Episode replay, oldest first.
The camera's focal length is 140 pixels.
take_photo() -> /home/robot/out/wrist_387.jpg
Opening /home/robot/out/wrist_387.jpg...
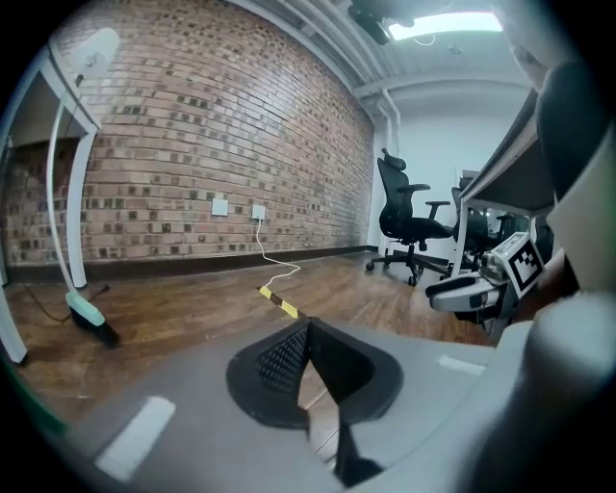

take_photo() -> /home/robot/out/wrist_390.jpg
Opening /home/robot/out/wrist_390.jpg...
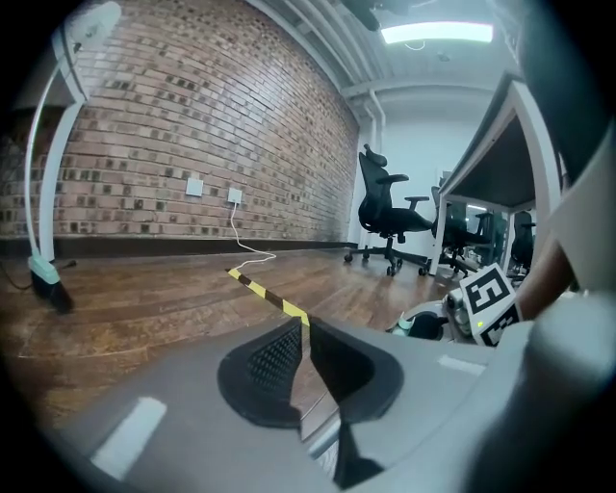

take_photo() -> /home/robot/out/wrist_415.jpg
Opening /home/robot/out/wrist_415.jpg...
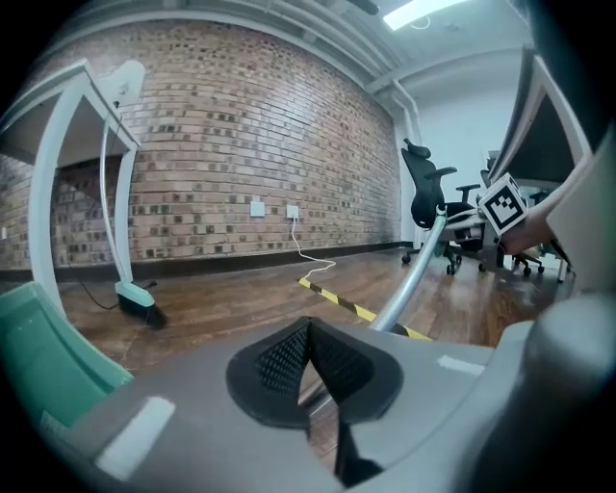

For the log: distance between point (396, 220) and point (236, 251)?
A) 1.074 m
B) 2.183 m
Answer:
B
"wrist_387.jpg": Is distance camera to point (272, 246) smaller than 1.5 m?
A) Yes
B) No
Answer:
A
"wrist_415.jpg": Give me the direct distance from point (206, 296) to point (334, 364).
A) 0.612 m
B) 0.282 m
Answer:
A
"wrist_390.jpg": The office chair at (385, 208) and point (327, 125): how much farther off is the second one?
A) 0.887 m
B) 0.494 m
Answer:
B
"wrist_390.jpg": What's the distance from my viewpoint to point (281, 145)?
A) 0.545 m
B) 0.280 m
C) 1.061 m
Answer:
C
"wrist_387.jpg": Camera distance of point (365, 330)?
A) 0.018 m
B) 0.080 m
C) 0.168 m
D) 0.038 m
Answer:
B
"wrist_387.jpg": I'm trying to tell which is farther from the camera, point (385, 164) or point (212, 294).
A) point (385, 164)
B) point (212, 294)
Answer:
A
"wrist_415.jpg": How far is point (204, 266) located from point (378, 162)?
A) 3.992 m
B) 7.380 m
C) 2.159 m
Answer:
C
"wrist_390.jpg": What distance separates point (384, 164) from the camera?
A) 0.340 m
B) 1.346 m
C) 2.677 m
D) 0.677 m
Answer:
B
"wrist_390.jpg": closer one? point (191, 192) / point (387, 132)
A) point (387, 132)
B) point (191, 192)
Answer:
B
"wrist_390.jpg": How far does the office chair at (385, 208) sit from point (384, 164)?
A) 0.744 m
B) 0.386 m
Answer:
A
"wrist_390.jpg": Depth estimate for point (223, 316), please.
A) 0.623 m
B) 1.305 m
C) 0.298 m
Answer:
C
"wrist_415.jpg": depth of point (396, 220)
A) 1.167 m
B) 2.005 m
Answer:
B
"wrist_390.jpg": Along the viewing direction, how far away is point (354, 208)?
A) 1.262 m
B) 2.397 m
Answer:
B
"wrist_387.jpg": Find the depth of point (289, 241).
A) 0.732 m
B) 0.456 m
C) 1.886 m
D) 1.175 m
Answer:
D
